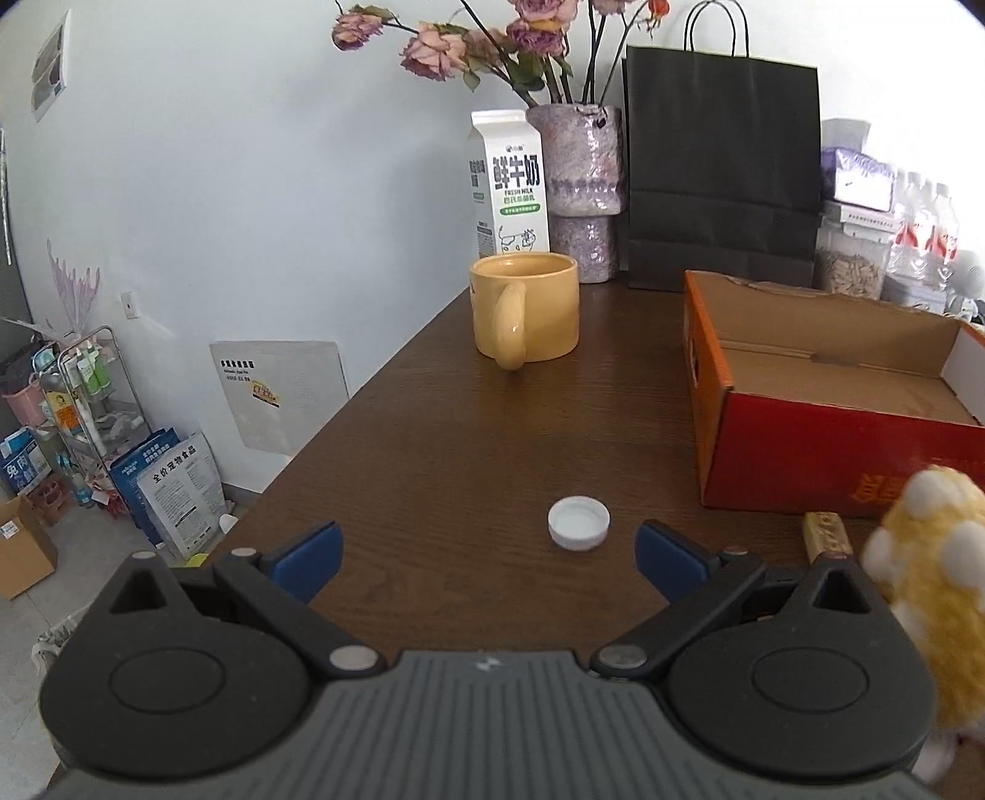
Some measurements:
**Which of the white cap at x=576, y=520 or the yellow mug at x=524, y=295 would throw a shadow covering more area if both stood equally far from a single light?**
the yellow mug

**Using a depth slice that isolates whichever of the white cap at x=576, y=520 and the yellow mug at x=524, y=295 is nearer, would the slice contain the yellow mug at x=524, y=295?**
no

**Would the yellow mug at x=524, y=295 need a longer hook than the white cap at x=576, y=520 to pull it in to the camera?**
yes

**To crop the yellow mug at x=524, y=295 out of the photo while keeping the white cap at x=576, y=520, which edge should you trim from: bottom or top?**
top

